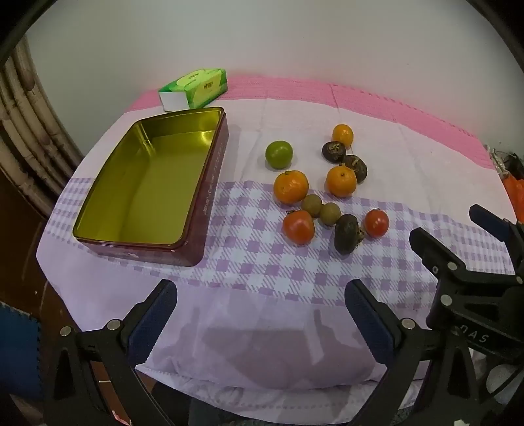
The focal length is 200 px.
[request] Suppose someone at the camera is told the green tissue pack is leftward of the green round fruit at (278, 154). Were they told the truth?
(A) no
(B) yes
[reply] B
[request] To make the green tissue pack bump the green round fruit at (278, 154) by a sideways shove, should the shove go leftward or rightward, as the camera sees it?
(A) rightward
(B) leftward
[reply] A
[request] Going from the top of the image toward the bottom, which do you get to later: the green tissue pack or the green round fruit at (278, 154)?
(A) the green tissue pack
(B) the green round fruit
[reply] B
